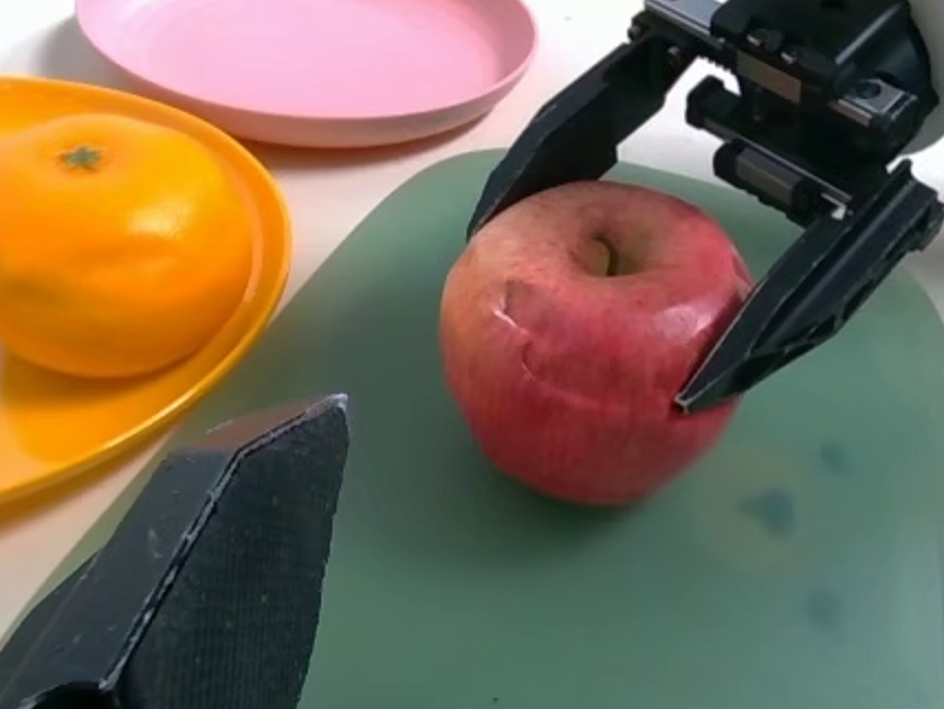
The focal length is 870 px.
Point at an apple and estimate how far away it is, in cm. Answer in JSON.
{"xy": [590, 296], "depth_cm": 18.6}
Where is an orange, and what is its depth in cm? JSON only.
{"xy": [97, 230], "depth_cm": 21.0}
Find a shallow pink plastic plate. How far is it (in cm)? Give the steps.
Position in the image: (306, 38)
Opposite edges: (83, 28), (533, 49)
Size in the image = √((533 − 83)² + (49 − 28)²) = 450 px
Physical size ≈ 18.7 cm
Distance = focal length × physical size / size in the image = 870 × 18.7 / 450 = 36.2 cm
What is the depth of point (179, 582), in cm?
6.3
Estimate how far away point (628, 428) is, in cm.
19.0
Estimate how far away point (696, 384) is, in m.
0.185
